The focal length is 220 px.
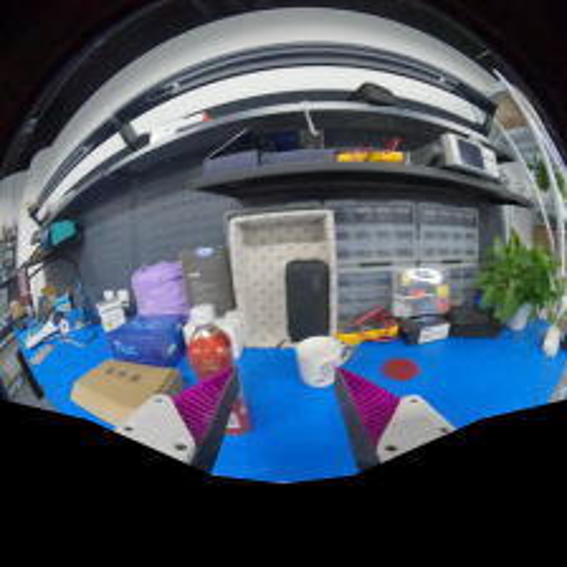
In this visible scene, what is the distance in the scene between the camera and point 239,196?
29.39 inches

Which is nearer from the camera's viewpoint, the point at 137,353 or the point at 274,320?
the point at 137,353

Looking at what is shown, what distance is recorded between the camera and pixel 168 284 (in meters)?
0.608

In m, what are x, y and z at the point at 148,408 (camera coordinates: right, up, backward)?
(-0.065, -0.060, -0.076)

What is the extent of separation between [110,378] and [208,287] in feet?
1.233

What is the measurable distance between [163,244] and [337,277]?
2.420ft

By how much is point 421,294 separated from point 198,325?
0.570 m

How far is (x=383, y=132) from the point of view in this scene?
593mm

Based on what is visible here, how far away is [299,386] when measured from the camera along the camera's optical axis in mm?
422

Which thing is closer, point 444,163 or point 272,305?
point 444,163

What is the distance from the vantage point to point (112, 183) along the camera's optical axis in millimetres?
802

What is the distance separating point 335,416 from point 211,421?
0.318m

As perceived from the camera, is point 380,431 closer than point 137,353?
Yes

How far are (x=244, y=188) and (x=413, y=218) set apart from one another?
0.514m

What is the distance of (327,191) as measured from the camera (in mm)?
710

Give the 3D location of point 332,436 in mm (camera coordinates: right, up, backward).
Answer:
(76, -243, -279)

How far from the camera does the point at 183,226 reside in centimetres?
82.2

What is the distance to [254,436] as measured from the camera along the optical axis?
0.293 meters

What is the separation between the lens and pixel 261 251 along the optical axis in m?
0.607

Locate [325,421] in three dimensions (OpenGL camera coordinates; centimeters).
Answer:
(6.8, -23.5, -31.6)

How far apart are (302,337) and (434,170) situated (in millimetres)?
559

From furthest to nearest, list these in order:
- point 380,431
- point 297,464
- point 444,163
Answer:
point 444,163 > point 297,464 > point 380,431

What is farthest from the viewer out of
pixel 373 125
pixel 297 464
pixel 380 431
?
pixel 373 125
